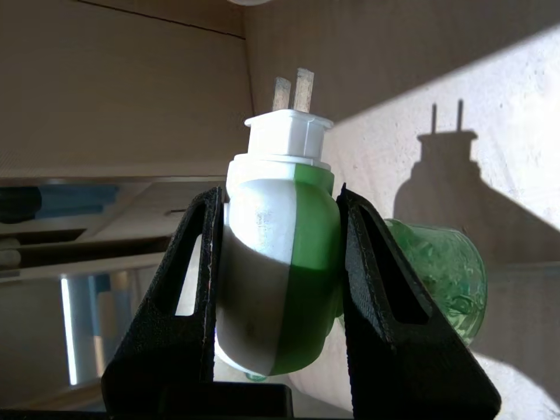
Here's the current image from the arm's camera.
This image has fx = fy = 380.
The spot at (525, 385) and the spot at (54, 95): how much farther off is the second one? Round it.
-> 0.05 meters
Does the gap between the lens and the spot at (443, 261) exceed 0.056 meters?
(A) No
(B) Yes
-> (B) Yes
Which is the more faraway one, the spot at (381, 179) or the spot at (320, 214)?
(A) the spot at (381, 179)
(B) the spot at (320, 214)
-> (A) the spot at (381, 179)
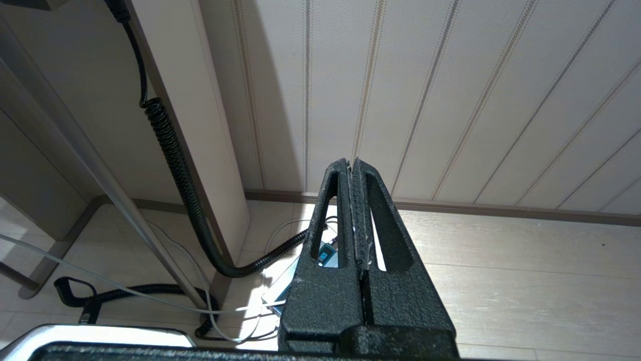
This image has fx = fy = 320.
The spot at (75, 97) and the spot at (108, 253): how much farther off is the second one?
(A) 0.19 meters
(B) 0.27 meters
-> (A) 0.19 meters
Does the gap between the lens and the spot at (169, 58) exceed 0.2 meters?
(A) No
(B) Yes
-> (B) Yes
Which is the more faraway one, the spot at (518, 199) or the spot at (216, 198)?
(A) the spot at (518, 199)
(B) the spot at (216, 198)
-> (A) the spot at (518, 199)
